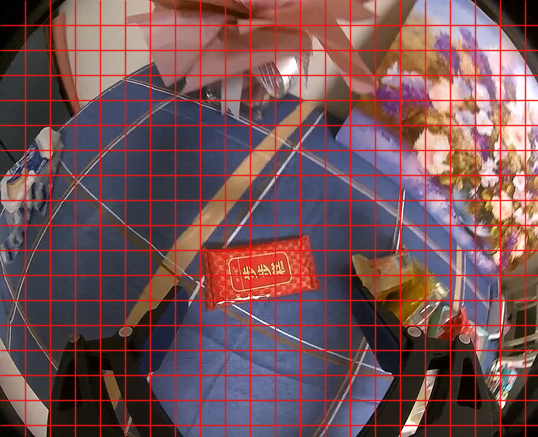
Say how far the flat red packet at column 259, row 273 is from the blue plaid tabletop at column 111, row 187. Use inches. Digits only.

8.4

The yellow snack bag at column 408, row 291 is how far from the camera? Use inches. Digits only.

7.3

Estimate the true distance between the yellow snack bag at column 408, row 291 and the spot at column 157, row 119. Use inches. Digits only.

16.5

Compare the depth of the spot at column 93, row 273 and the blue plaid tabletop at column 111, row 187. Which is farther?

blue plaid tabletop at column 111, row 187

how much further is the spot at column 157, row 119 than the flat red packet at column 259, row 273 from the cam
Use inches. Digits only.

2.4

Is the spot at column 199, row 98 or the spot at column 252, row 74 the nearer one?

spot at column 252, row 74

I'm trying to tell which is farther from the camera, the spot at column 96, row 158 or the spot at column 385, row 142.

spot at column 385, row 142

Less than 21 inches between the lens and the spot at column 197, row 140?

Yes

